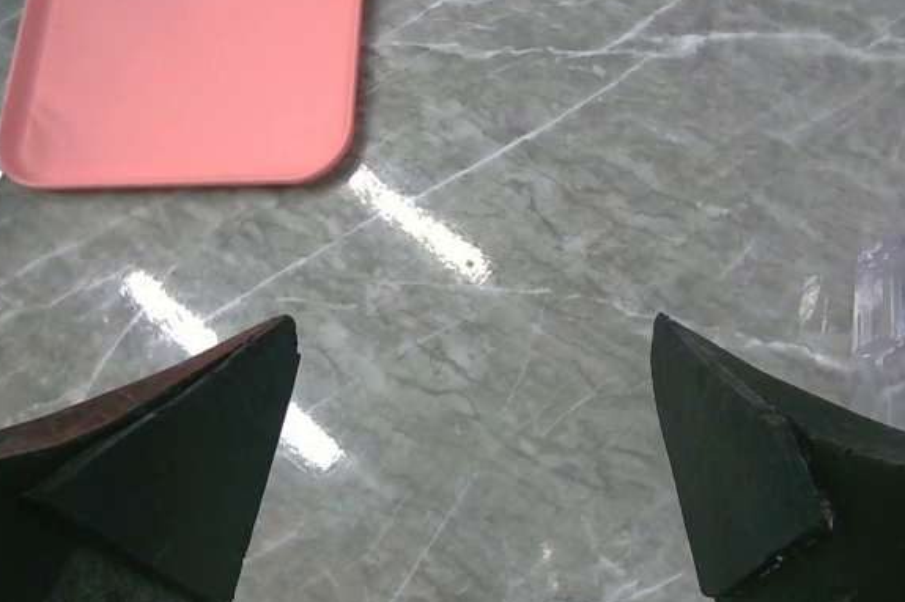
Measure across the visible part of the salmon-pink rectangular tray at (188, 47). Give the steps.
Real span ≈ 22.1 cm
Edges: (19, 35), (358, 35)
Span in pixels = 358 - 19 = 339 px
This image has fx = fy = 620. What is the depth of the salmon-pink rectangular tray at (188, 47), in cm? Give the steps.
Distance = focal length * real span / span in pixels = 620 * 22.1 / 339 = 40.4 cm
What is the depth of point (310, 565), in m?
0.308
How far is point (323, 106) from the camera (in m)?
0.368
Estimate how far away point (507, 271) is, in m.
0.337
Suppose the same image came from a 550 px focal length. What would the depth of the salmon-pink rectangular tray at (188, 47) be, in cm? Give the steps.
Distance = focal length * real span / span in pixels = 550 * 22.1 / 339 = 35.9 cm
